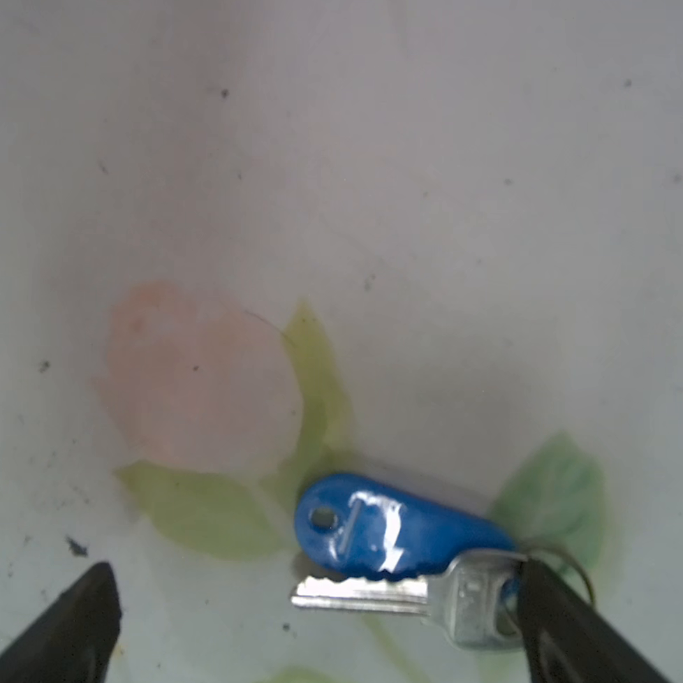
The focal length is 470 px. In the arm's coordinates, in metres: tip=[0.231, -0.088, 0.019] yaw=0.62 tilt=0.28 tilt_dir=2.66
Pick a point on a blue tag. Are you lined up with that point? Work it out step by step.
Blue tag: at (374, 532)
Spot straight below the gripper: (317, 553)
Offset right in the picture ≈ 0.012 m
Offset up in the picture ≈ 0.006 m
Picture right, in the arm's axes = (cos(yaw), sin(yaw)) = (cos(0.62), sin(0.62)) = (0.814, 0.581)
Picture up, in the arm's axes = (-sin(yaw), cos(yaw)) = (-0.581, 0.814)
Move = offset right × picture right + offset up × picture up = 0.012 × (0.814, 0.581) + 0.006 × (-0.581, 0.814) = (0.006, 0.012) m
Goal = tip + move = (0.231, -0.088) + (0.006, 0.012) = (0.237, -0.076) m
Distance to move = √(0.006² + 0.012²) = 0.013 m
Lined up (within 0.02 m)? 0.013 < 0.02, so yes
